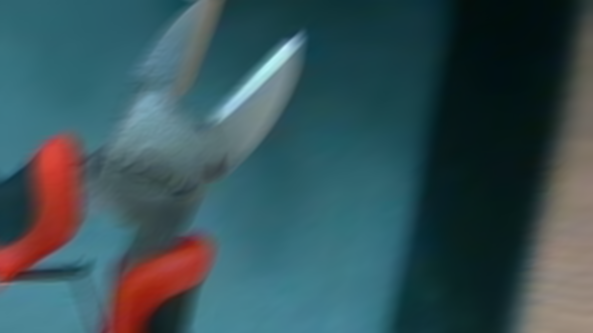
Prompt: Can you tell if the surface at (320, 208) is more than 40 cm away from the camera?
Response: no

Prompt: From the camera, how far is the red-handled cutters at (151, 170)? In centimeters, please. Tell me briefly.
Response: 8.6 cm from the camera.

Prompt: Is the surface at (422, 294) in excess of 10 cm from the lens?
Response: yes

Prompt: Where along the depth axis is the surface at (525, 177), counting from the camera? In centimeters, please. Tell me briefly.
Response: 15.6 cm from the camera.

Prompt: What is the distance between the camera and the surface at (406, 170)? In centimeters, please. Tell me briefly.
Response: 22.3 cm.

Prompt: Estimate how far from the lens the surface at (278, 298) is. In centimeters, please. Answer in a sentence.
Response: That's 22.0 cm.

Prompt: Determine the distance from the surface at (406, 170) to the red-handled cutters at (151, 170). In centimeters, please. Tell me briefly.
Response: About 14.6 cm.

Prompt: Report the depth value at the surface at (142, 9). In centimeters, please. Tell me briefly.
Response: Roughly 21.0 cm.

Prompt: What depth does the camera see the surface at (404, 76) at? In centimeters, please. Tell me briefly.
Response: 22.1 cm from the camera.

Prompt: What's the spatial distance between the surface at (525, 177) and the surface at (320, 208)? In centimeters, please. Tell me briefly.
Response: Close to 7.5 cm.

